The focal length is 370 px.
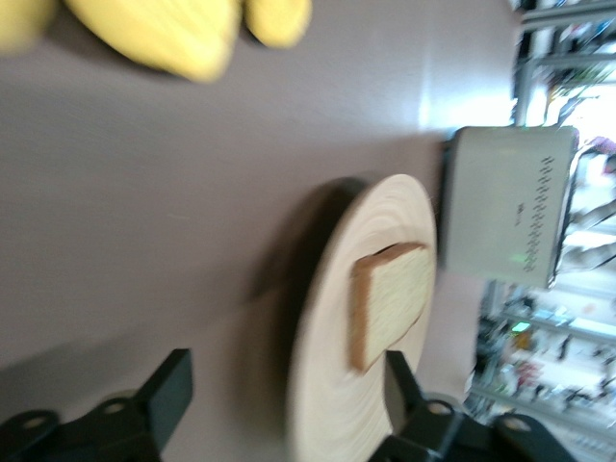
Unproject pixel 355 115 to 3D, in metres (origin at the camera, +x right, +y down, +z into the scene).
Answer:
(0.039, -0.106, 0.328)

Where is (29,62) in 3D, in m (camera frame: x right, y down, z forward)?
(-0.098, -0.060, 0.129)

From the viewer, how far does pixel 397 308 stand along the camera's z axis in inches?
15.04

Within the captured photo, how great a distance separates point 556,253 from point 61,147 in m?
0.598

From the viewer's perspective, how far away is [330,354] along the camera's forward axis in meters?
0.295

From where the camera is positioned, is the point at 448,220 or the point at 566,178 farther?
the point at 448,220

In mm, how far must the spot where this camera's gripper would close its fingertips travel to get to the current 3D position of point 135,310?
80

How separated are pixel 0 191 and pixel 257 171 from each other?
132 millimetres

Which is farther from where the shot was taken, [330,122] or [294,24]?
[330,122]

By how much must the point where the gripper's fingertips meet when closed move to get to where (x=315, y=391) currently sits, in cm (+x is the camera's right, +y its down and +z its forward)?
(1.3, 5.1, 10.4)

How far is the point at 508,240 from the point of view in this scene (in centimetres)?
55.9

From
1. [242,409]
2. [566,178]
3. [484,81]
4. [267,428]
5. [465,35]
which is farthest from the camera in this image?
[484,81]

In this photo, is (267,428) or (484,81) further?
(484,81)

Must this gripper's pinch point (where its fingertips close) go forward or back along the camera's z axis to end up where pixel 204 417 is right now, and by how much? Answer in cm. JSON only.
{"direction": "forward", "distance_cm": 6.4}

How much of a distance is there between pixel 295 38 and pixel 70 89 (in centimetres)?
15.2

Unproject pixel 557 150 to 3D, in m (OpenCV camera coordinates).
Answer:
(0.339, -0.116, 0.508)

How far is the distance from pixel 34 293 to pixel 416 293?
367mm

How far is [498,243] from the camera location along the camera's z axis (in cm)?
56.8

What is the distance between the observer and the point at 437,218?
606 millimetres

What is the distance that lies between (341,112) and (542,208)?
0.380m

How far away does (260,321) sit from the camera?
0.260m

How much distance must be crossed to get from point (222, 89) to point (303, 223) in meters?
0.118

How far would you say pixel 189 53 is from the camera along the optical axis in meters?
0.158

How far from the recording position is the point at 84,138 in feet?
0.483

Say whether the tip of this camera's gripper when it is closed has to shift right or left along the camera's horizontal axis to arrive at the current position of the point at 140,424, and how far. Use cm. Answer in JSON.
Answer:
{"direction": "left", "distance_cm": 3.5}

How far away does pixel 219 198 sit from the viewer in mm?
212

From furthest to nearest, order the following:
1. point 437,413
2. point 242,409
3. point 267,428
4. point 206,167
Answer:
point 267,428
point 242,409
point 206,167
point 437,413
